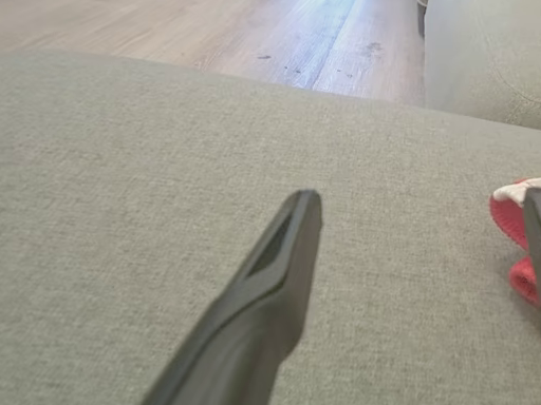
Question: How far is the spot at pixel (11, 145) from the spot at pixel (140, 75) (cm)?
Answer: Around 12 cm.

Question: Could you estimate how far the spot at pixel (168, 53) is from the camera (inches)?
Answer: Roughly 52 in from the viewpoint.

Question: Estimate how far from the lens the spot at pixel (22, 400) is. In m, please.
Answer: Approximately 0.18 m.

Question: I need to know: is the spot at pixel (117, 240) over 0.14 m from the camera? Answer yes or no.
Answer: Yes

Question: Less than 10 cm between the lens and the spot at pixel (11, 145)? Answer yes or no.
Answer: No

